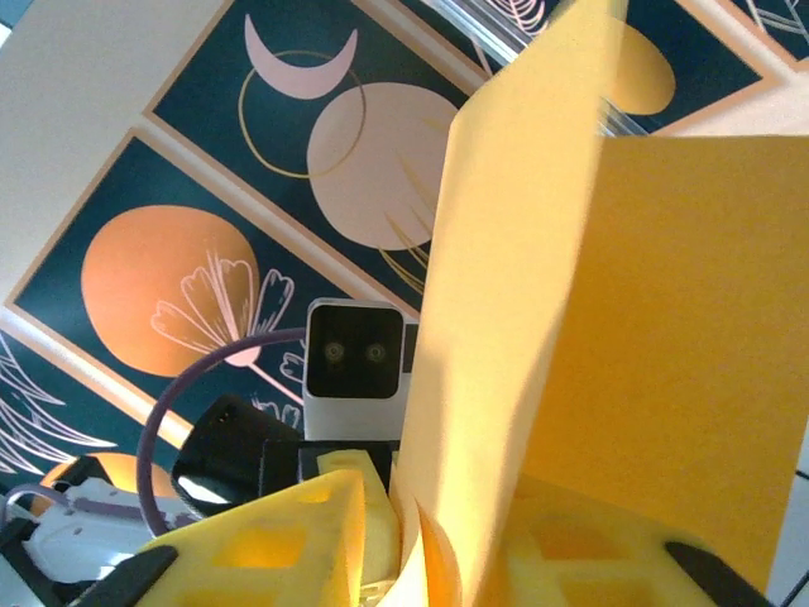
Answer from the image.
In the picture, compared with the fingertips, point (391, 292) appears higher.
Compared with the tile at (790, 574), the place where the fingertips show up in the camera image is higher.
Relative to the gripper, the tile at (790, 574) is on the right.
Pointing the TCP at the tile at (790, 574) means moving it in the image down.
